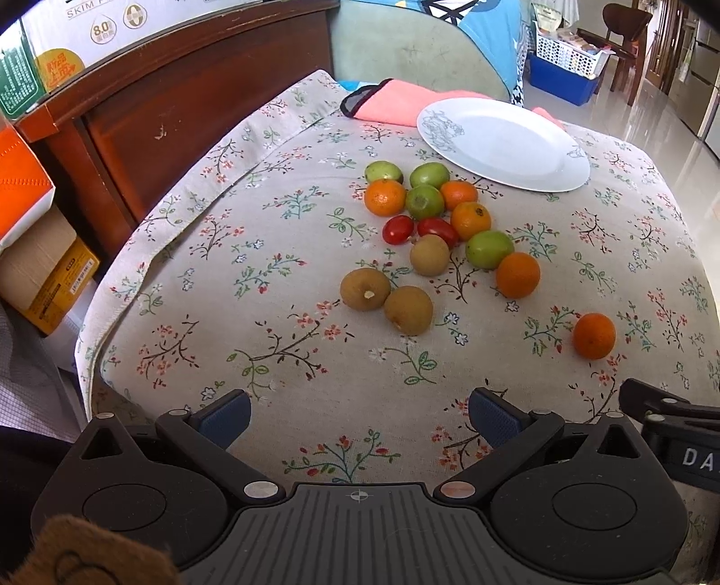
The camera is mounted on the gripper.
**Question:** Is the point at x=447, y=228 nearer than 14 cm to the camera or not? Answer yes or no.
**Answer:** no

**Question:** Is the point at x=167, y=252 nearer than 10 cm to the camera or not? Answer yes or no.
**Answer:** no

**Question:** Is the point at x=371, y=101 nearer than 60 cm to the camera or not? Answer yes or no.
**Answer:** yes

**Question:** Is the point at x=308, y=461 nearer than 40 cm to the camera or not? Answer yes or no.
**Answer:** yes

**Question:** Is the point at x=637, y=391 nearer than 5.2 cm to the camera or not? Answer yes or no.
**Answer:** no

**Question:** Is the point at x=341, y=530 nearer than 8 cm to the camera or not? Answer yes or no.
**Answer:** yes

